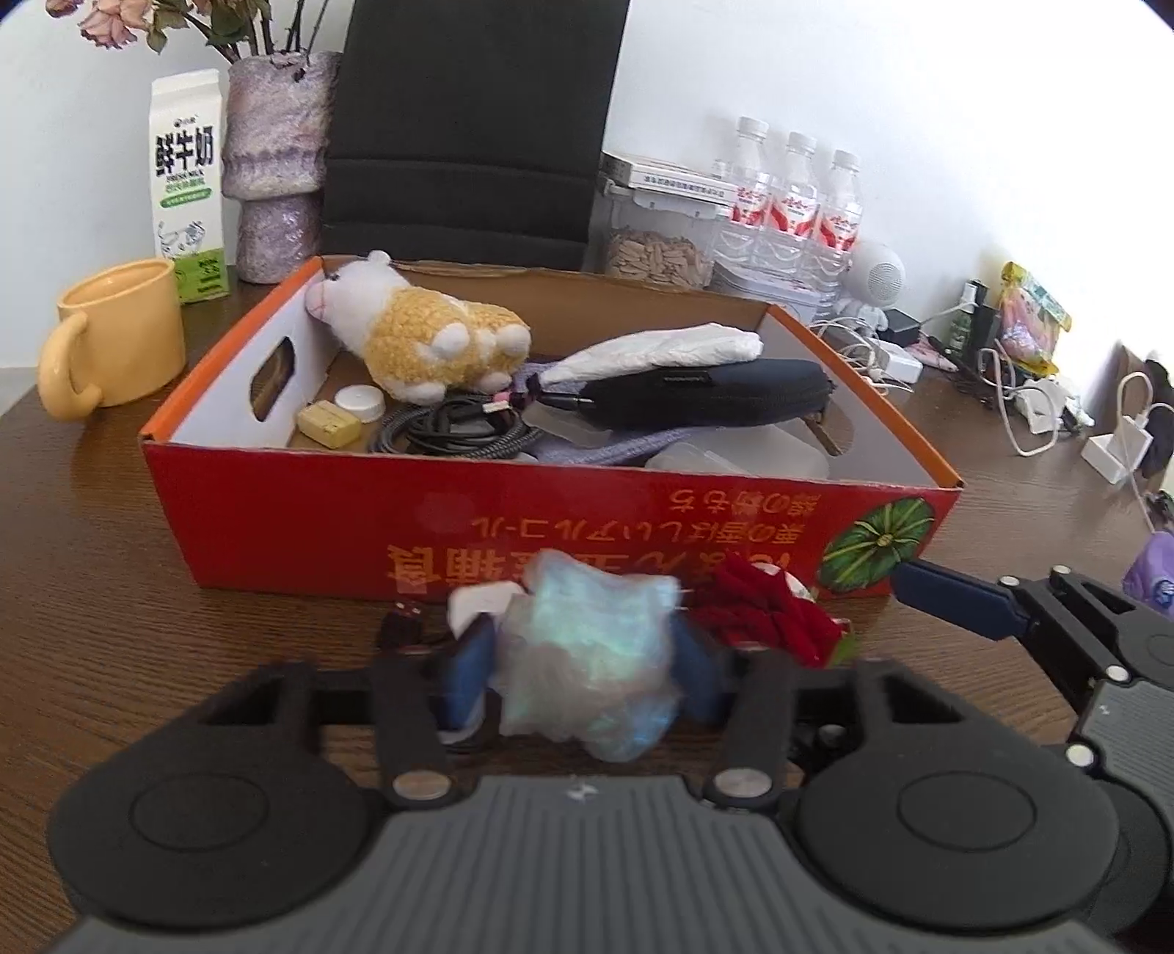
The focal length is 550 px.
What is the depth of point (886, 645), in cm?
21.8
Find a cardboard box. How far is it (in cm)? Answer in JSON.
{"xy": [258, 511], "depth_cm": 15.8}
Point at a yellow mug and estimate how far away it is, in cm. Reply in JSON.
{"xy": [119, 365], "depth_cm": 25.0}
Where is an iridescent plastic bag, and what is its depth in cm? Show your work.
Location: (585, 647)
Opposite edges: (499, 637), (669, 676)
Apparent size = √((669 − 499)² + (676 − 637)²) = 174 px
True size ≈ 4.2 cm
Distance = focal length × true size / apparent size = 550 × 4.2 / 174 = 13.3 cm
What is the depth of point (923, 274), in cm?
60.0
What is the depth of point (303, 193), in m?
0.423
